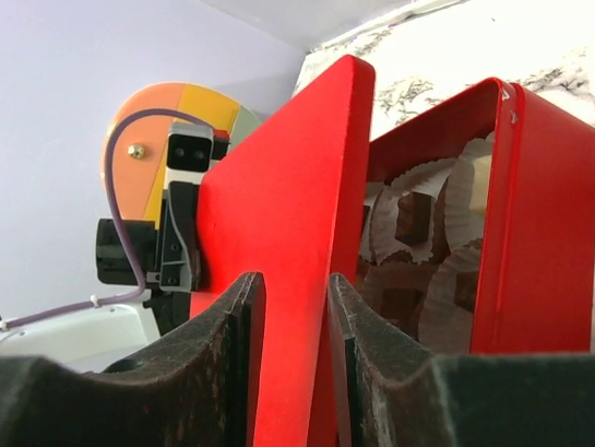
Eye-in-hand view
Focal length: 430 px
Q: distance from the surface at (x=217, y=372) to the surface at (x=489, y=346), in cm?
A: ~12.0cm
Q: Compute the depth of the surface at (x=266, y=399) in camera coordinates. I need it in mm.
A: ~179mm
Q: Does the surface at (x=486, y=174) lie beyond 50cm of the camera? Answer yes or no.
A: no
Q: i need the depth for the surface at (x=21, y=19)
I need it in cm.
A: ~66.6cm
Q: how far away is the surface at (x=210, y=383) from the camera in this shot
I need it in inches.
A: ~2.9in
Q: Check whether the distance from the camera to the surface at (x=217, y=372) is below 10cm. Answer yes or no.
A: yes
